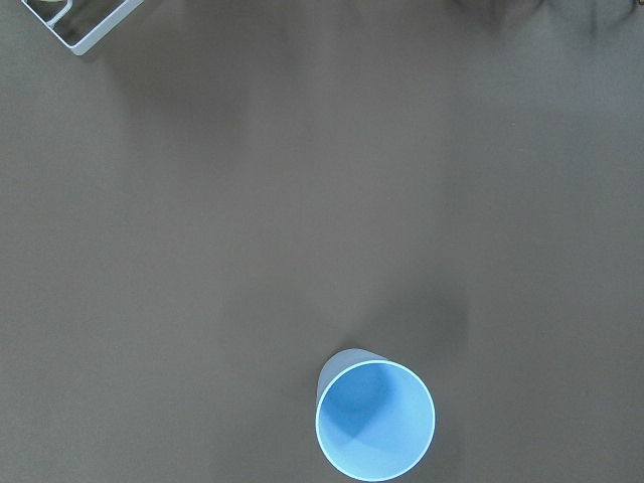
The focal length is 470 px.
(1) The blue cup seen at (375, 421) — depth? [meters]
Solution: 0.361 m
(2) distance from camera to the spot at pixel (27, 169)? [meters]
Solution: 0.353 m
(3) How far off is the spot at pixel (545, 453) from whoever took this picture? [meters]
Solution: 0.394 m
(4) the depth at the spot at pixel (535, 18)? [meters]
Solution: 0.400 m
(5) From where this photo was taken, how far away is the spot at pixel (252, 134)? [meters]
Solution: 0.372 m
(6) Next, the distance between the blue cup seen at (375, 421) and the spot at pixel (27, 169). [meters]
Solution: 0.327 m
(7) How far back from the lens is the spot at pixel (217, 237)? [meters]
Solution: 0.368 m
